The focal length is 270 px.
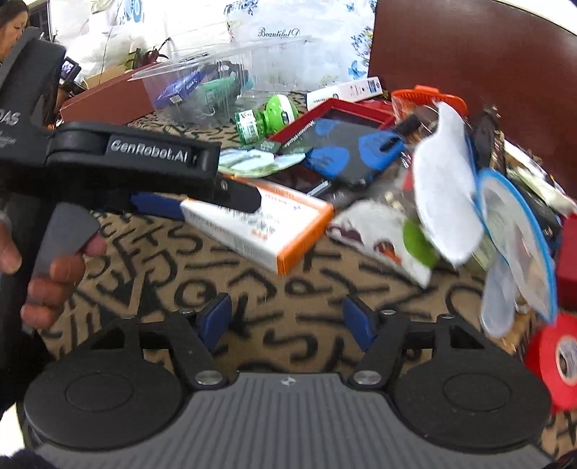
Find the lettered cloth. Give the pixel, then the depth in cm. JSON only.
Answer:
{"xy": [289, 285], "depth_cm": 17.4}

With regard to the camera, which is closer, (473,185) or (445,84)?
(473,185)

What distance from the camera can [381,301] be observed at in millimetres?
160

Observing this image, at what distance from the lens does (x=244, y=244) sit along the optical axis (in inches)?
7.31

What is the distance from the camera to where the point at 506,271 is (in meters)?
0.147

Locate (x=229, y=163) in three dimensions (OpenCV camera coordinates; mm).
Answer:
(-62, -74, 260)

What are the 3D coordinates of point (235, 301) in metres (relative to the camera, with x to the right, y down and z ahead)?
(-0.035, 0.041, 0.166)

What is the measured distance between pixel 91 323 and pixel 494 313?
28.4 centimetres

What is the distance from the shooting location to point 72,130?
0.078 m

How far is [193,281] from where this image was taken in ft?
0.585

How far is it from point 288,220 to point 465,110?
11.58 inches

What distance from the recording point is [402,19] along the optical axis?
290 millimetres

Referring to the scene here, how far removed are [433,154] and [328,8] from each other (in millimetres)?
424

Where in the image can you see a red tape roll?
[555, 357]

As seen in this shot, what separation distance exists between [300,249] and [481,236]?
127 millimetres

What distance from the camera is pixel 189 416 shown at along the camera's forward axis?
4.3 cm

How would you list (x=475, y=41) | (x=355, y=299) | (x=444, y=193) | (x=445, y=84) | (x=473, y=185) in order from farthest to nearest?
1. (x=445, y=84)
2. (x=475, y=41)
3. (x=473, y=185)
4. (x=444, y=193)
5. (x=355, y=299)

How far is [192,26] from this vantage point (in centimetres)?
69.8

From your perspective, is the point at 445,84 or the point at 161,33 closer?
the point at 445,84
